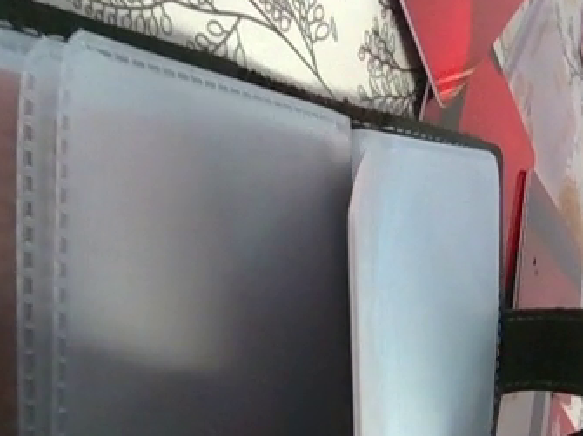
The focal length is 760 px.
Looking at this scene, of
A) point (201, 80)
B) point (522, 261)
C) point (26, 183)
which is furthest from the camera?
point (522, 261)

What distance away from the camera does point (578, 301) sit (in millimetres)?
272

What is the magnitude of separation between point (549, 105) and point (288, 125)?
16.7cm

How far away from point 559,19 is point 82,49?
0.230 meters

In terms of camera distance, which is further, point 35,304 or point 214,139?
point 214,139

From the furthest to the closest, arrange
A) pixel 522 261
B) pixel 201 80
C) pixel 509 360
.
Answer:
pixel 522 261
pixel 509 360
pixel 201 80

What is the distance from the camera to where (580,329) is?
17.2 centimetres

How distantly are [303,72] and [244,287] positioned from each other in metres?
0.045

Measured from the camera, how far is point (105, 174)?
7.5 centimetres

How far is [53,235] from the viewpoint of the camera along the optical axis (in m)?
0.070

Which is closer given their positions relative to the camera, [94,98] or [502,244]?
[94,98]

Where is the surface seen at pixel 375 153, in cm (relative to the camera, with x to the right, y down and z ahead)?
(1.4, -1.0, 12.3)

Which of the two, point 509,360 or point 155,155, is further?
point 509,360

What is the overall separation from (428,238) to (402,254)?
0.012 meters

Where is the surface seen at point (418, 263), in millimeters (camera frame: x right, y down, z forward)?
(24, 8, 138)

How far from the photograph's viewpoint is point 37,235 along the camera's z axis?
0.225ft

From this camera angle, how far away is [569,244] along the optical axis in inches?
10.34

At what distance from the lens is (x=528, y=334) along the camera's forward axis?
0.178 m

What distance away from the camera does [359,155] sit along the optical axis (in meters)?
0.118

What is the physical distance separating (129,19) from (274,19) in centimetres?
3.1

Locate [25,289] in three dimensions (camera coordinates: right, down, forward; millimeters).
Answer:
(-23, 6, 68)

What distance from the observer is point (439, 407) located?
14.7cm
